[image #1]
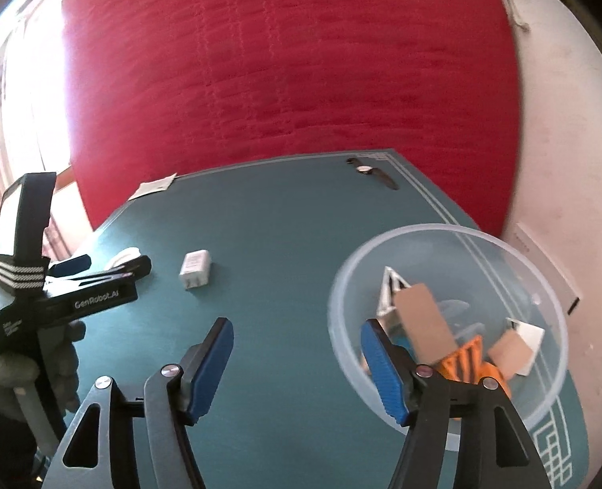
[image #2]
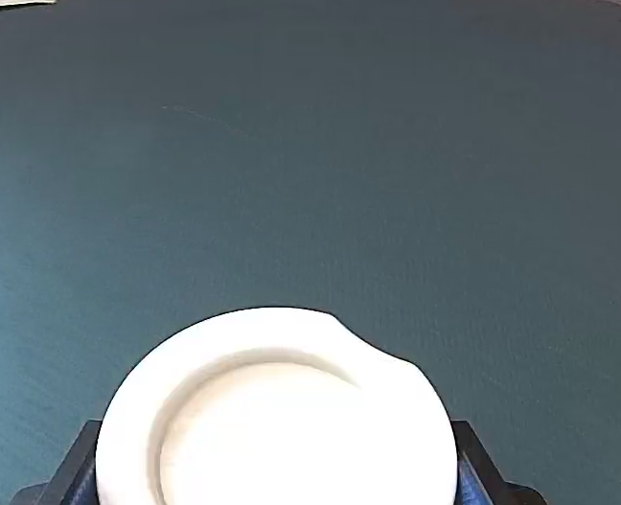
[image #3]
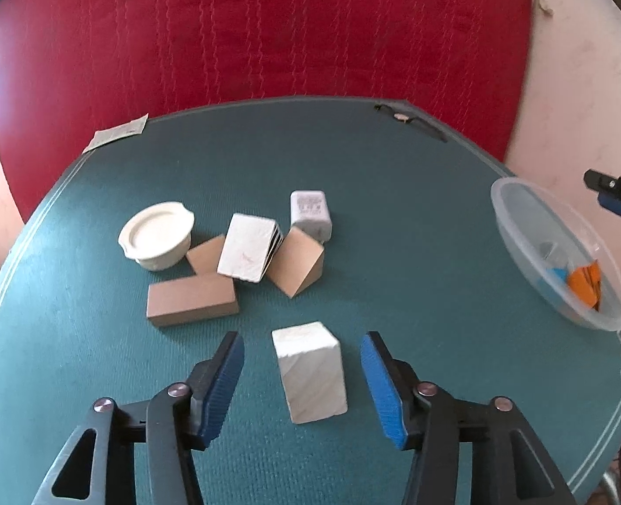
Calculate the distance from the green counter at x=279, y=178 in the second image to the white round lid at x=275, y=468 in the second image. 155 mm
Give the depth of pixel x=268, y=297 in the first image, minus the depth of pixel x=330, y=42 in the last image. -247 mm
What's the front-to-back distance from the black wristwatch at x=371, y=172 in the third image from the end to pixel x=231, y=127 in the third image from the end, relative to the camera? 149 mm
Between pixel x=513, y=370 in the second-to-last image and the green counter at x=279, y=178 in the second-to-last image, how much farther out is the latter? 68 mm
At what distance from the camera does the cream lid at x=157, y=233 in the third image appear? 184 mm
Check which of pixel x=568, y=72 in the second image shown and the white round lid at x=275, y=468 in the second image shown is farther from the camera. Pixel x=568, y=72 in the second image shown
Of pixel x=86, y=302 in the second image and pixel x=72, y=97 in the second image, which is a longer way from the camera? Pixel x=72, y=97 in the second image
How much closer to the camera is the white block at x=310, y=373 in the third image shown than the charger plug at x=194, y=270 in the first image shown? 137 mm
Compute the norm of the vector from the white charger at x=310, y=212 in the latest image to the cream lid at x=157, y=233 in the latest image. 118 mm
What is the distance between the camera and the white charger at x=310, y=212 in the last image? 201 mm
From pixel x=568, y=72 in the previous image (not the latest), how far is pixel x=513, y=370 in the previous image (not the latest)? 256 mm
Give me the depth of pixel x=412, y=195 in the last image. 270 mm
